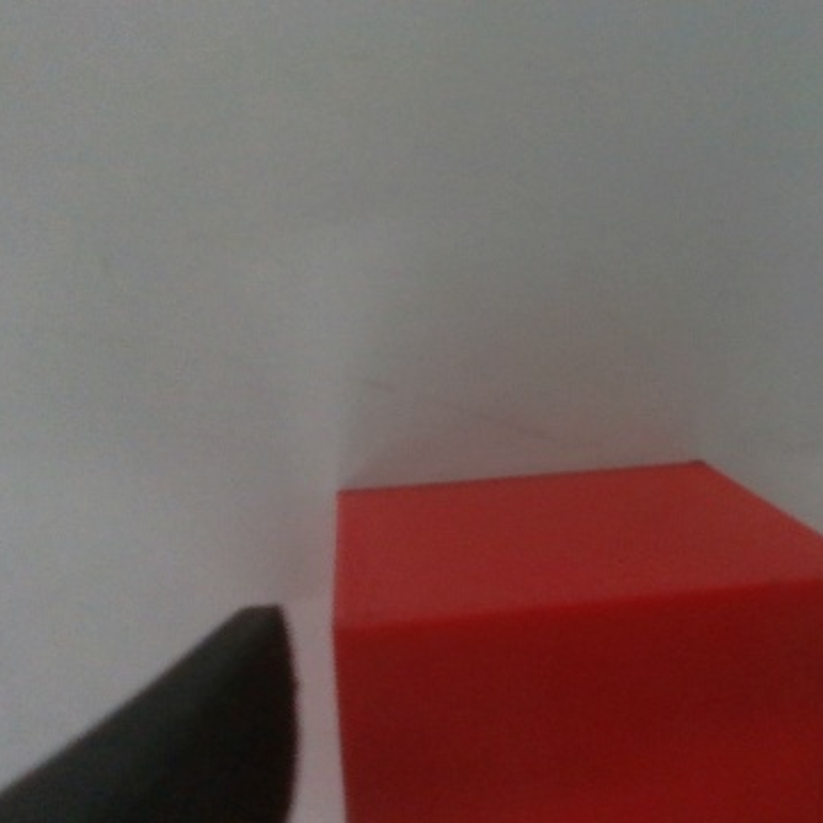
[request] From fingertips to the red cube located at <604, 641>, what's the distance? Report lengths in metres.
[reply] 0.023 m
